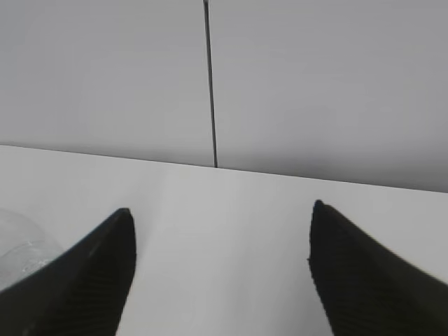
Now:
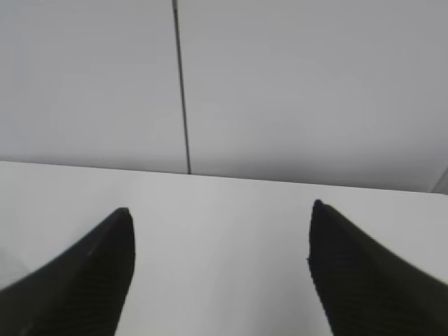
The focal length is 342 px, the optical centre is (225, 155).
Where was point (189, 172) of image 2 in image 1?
[215, 165]
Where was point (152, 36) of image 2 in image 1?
[183, 33]
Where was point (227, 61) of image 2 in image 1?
[256, 58]
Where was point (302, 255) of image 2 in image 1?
hidden
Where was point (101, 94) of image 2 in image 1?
[132, 88]
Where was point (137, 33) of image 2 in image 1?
[169, 29]
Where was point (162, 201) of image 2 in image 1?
[188, 193]
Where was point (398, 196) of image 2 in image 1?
[426, 195]
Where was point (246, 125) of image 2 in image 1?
[272, 121]
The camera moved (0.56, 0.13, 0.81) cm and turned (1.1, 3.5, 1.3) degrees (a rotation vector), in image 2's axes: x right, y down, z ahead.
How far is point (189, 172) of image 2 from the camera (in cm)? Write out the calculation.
Same point in image 1: (215, 165)
Lens distortion: small
Without the rotation = (215, 165) rotated by (-1.1, -3.5, -1.3) degrees = (194, 172)
Disparity in x = 194 - 189 = 5 px, too small to triangulate
Depth ≈ 53.2 cm
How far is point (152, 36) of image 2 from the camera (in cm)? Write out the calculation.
Same point in image 1: (183, 33)
Lens distortion: small
Without the rotation = (183, 33) rotated by (-1.1, -3.5, -1.3) degrees = (159, 40)
Disparity in x = 159 - 152 = 7 px, too small to triangulate
Depth ≈ 37.7 cm
